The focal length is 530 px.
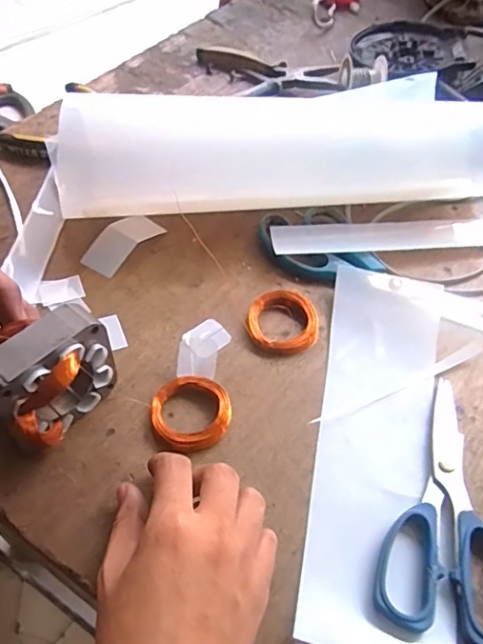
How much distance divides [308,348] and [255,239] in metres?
0.127

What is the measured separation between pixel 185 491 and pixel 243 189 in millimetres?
279

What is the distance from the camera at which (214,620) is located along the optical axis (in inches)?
9.41

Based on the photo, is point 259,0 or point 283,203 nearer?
point 283,203

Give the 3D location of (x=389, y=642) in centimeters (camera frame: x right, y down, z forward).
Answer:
(8.3, 18.1, 28.2)

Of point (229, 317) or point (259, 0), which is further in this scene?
point (259, 0)

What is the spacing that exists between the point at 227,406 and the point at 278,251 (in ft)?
0.490

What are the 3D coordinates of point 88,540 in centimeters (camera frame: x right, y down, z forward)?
(-9.4, 13.5, 31.6)

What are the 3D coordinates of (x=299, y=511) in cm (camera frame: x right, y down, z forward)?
(3.8, 12.4, 33.5)

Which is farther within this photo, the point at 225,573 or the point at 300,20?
the point at 300,20

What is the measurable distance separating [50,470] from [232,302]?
0.193m

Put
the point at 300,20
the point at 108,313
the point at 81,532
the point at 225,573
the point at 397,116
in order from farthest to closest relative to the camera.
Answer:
the point at 300,20 → the point at 397,116 → the point at 108,313 → the point at 81,532 → the point at 225,573

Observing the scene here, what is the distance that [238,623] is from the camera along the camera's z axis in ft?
0.813

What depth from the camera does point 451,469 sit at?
1.149 ft

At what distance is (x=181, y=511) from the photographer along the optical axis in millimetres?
261

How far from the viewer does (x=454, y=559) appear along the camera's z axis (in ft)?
1.021

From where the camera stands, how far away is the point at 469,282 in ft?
1.554

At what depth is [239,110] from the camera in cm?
47.3

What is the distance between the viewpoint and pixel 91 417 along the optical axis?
0.370 m

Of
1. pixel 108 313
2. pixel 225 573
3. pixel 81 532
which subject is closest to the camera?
pixel 225 573

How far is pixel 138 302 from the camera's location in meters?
0.442

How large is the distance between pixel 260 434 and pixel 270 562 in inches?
3.90

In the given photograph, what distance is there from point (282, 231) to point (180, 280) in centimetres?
9.8
